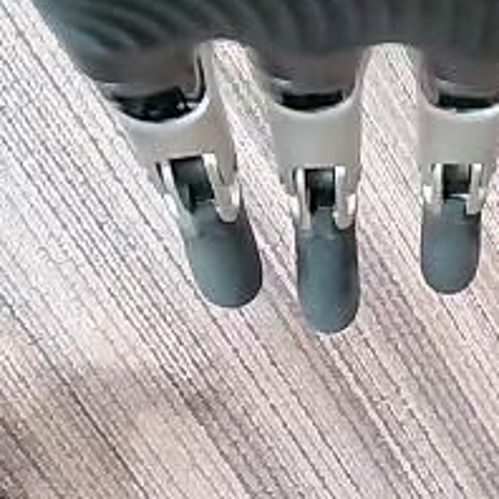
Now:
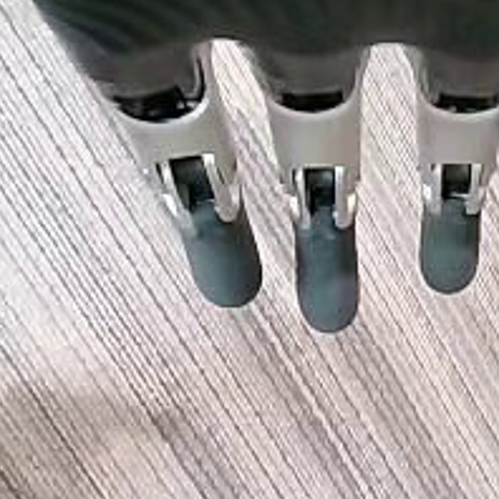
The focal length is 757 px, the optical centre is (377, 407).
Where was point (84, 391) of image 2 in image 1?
[114, 374]
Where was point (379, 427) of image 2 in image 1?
[420, 403]
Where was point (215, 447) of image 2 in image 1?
[251, 428]
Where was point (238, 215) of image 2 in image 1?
on the gripper
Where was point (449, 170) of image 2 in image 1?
on the gripper
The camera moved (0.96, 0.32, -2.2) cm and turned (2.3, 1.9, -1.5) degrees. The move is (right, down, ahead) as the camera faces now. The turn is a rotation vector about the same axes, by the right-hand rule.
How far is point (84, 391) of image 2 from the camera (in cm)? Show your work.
Same point in image 1: (114, 374)
Lens distortion: small
With the camera's turn undone = (114, 374) rotated by (-2.3, -1.9, 1.5) degrees = (86, 397)
Parallax in y = 397 - 391 = 6 px, too small to triangulate
Estimated depth ~ 41.3 cm
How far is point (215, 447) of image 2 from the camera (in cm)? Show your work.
Same point in image 1: (251, 428)
Lens distortion: small
With the camera's turn undone = (251, 428) rotated by (-2.3, -1.9, 1.5) degrees = (224, 455)
Parallax in x = 224 - 215 = 9 px, too small to triangulate
Estimated depth ~ 44.3 cm
